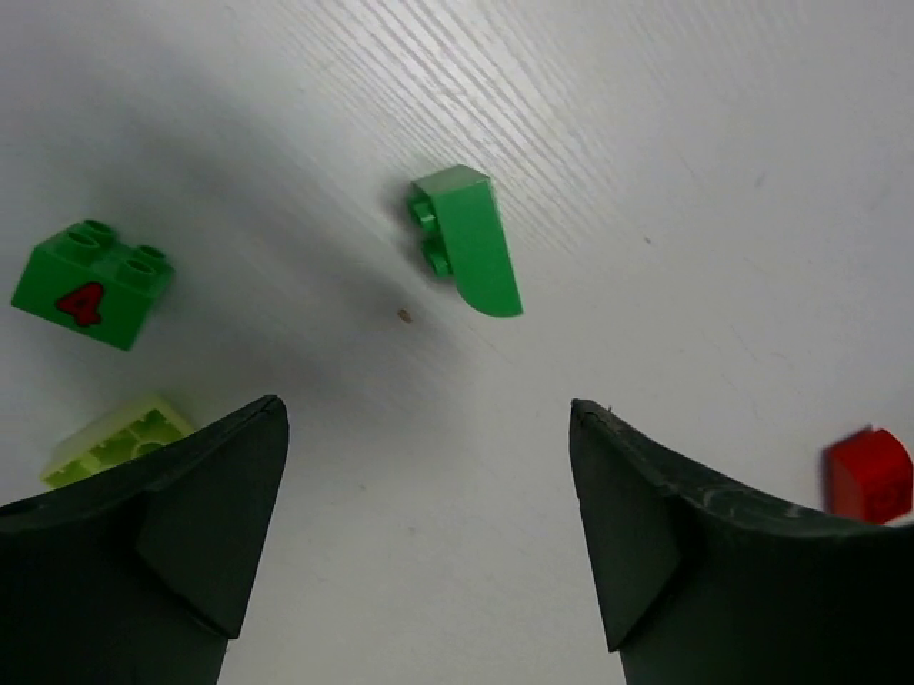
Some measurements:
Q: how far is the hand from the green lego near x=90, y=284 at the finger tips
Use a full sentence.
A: Right now, the green lego near x=90, y=284 is 99 millimetres from the gripper tips.
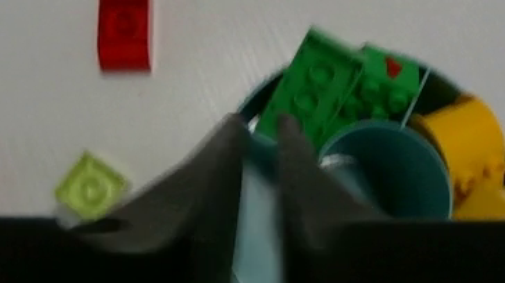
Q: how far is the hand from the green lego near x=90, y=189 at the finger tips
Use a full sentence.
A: Right now, the green lego near x=90, y=189 is 202 millimetres from the gripper tips.
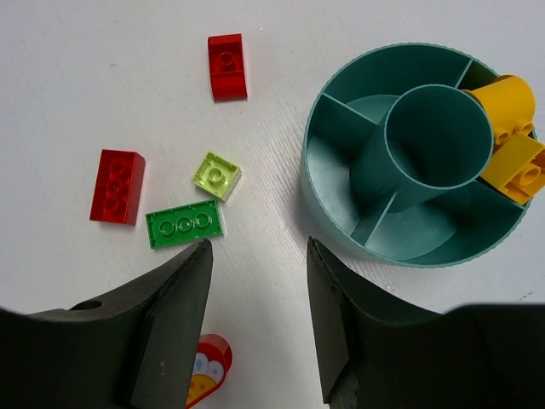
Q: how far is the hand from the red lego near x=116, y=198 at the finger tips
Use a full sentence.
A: Right now, the red lego near x=116, y=198 is 190 millimetres from the gripper tips.
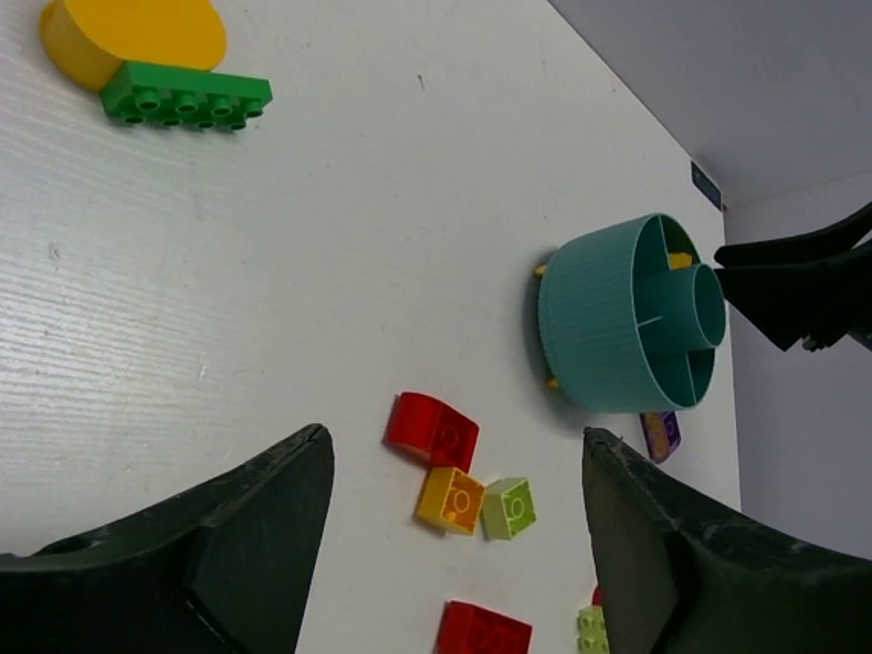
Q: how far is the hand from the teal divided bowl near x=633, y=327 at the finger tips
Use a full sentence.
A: Right now, the teal divided bowl near x=633, y=327 is 273 millimetres from the gripper tips.
